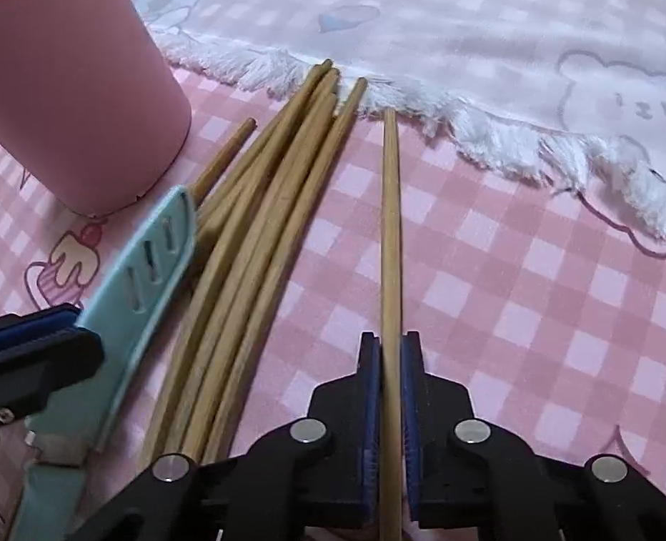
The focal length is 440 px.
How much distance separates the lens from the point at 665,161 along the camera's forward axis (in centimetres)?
13.0

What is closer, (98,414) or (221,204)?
(98,414)

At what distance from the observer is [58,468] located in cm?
12.0

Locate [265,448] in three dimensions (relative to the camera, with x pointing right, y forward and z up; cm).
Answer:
(-1.3, 7.8, -3.4)

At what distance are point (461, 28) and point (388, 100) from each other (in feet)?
0.195

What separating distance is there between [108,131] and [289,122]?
7.2 centimetres

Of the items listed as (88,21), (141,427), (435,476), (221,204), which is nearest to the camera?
(435,476)

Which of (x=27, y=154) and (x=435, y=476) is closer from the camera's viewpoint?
(x=435, y=476)

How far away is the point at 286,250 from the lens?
149 mm

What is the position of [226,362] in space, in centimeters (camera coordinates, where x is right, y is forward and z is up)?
(-3.4, 13.6, -2.9)

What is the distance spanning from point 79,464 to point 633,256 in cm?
20.8

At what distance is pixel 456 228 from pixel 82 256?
15.7 centimetres

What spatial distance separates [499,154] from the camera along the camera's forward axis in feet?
0.480

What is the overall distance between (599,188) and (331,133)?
0.336ft

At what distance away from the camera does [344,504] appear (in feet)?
0.224

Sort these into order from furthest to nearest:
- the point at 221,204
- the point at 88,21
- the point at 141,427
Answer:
the point at 221,204
the point at 141,427
the point at 88,21

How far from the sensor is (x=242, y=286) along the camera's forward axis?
14.6cm

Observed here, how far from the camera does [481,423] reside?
8.0 cm

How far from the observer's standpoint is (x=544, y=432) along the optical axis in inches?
4.44

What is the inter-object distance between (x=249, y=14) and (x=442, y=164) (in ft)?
0.491

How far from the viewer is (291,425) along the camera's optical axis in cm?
8.5

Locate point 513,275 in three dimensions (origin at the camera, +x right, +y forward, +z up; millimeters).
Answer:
(57, 133, -2)
